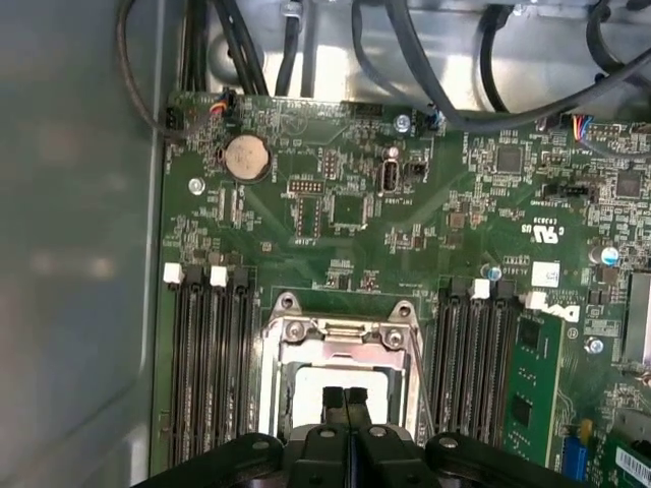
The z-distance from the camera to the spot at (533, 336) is 17.1 cm.
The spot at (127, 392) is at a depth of 17.5 cm.
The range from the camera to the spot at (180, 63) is 20.0 cm.
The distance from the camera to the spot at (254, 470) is 9.7 cm.
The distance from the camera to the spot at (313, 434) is 11.0 cm.
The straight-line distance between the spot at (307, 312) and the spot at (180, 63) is 13.9 cm.
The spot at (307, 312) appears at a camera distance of 19.1 cm.
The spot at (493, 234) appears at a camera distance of 19.1 cm.
